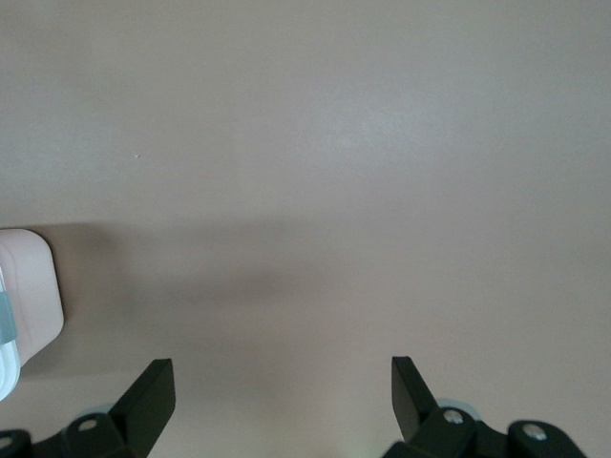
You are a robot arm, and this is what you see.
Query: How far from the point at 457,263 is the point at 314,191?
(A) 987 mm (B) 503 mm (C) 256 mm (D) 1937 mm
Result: (C) 256 mm
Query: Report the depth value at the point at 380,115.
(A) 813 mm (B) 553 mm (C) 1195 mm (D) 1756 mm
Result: (B) 553 mm
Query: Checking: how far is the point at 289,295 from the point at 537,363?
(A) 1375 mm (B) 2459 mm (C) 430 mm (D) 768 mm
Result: (C) 430 mm
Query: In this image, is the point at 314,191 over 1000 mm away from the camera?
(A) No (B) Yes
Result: (A) No
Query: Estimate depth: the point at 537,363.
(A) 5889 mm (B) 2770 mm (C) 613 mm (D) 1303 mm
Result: (C) 613 mm
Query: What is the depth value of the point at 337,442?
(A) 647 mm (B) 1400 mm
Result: (A) 647 mm
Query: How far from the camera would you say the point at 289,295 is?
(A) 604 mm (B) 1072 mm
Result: (A) 604 mm
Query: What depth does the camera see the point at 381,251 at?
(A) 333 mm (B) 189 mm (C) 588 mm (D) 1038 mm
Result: (C) 588 mm
